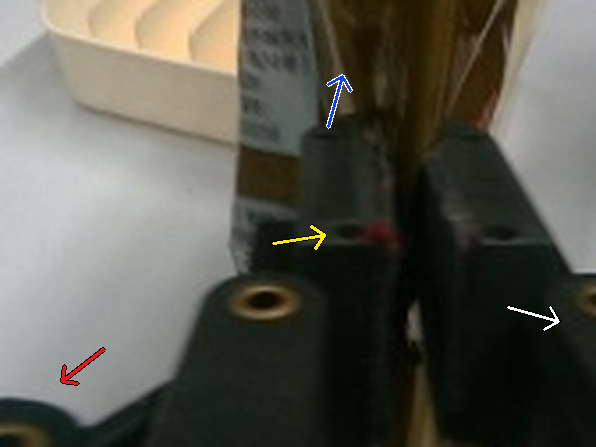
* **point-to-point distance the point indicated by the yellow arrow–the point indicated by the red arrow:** 9 inches
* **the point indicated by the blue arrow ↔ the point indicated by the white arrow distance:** 2 inches
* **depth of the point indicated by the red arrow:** 11 inches
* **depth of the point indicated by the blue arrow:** 4 inches
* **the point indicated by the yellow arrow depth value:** 3 inches
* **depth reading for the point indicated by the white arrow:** 3 inches
